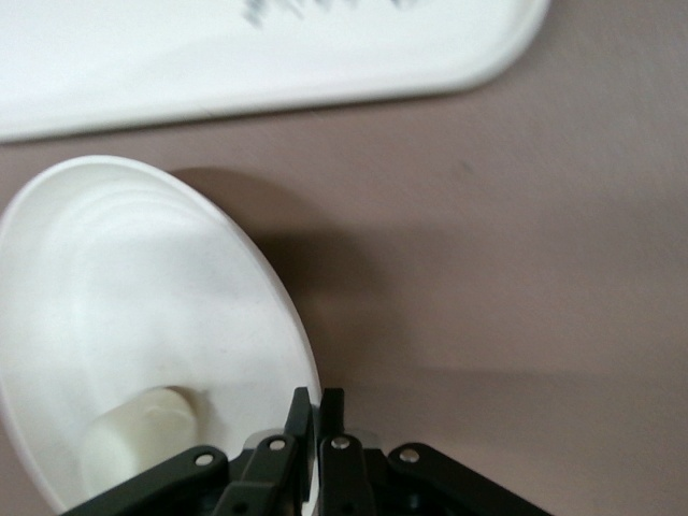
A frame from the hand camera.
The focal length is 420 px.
- farther object (the plate seen at (129, 290) | the surface at (589, 270)): The plate seen at (129, 290).
- Euclidean the surface at (501, 282)–the tray seen at (268, 54): 13.6 cm.
- the bun seen at (134, 435) camera depth: 18.3 cm.
- sensor-to-tray seen at (268, 54) distance: 17.5 cm.
- d(the surface at (378, 153), the bun seen at (134, 435)): 16.4 cm.
